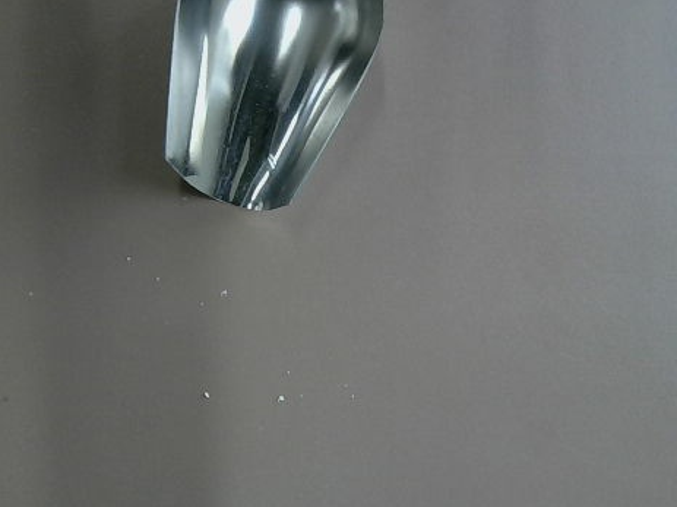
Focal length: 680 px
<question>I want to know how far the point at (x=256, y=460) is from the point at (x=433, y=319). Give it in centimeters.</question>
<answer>Around 12.2 centimeters.</answer>
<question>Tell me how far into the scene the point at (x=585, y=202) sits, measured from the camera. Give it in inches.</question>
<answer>It's 14.2 inches away.</answer>
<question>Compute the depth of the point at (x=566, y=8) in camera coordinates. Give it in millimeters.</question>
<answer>That's 355 millimeters.</answer>
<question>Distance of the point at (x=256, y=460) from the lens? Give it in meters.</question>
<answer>0.368 meters or so.</answer>
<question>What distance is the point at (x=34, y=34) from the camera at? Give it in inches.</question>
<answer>Around 13.9 inches.</answer>
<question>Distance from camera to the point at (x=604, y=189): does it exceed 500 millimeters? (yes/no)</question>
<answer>no</answer>
